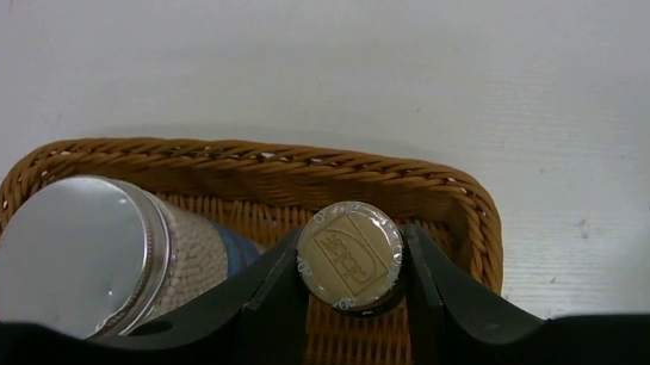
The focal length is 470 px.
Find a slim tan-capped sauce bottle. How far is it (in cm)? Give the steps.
Location: (350, 257)
Edges: (350, 202), (350, 314)
Size in the image = 314 - 202 = 112 px
True size: about 3.1 cm
Distance from the camera = focal length * true size / size in the image = 470 * 3.1 / 112 = 13.0 cm
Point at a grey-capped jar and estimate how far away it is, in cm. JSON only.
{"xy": [73, 257], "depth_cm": 15.4}
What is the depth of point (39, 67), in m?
0.383
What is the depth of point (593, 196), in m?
0.301
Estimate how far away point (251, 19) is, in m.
0.376
